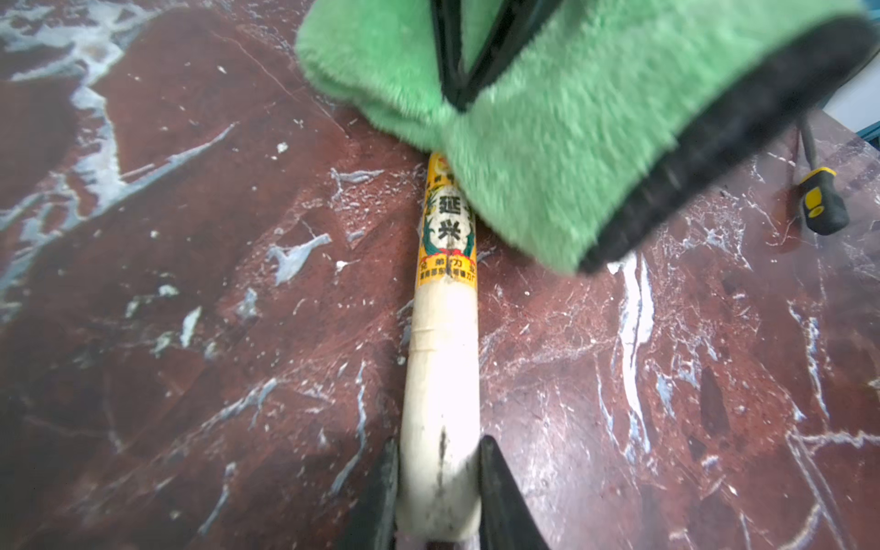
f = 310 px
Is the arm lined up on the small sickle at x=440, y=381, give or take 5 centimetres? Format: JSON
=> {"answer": true}
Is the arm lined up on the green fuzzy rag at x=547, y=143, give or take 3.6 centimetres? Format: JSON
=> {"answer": false}
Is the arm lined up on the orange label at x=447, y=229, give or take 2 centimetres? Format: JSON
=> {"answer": false}
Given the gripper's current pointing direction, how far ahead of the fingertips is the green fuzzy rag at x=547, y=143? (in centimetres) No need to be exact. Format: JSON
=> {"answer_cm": 3}
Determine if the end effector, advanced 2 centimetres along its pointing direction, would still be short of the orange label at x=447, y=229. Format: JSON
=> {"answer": true}
